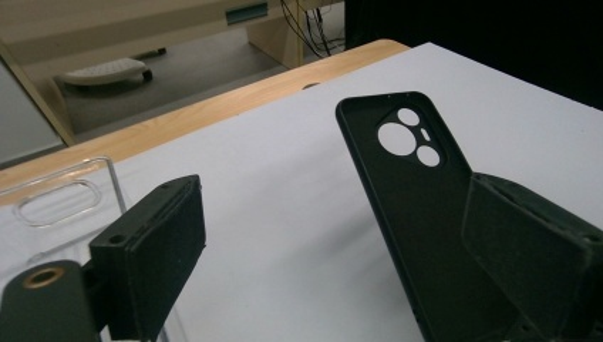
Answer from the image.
> What's the depth of point column 276, row 161 in this frame in millimeters? No need to be exact. Reply in plain English.
Point column 276, row 161 sits 353 mm from the camera.
> How far back from the lens is point column 343, row 87 in millimeters? No need to be exact. Reply in plain English.
The depth at point column 343, row 87 is 466 mm.
> Can you tell how far point column 235, row 44 is from the camera in millimeters? No need to be exact. Reply in plain English.
From the viewpoint of this photo, point column 235, row 44 is 2071 mm away.
